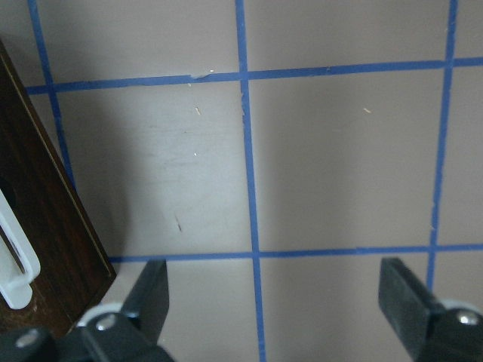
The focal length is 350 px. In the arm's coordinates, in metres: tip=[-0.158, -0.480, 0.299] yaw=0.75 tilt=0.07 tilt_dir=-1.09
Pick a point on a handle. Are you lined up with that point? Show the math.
Handle: pixel (16, 289)
Where the gripper would land: (266, 146)
Gap right in the picture ≈ -0.231 m
Gap up in the picture ≈ -0.099 m
Picture right, in the arm's axes = (cos(yaw), sin(yaw)) = (cos(0.75), sin(0.75)) = (0.732, 0.682)
Picture up, in the arm's axes = (-sin(yaw), cos(yaw)) = (-0.682, 0.732)
Move = gap right * picture right + gap up * picture up = -0.231 * (0.732, 0.682) + (-0.099) * (-0.682, 0.732) = (-0.102, -0.230) m
Goal = tip + move = (-0.158, -0.480) + (-0.102, -0.230) = (-0.260, -0.710) m
Length of the move = sqrt((-0.102)^2 + (-0.230)^2) = 0.252 m
Lined up (within 0.02 m)? 0.252 >= 0.02, so no
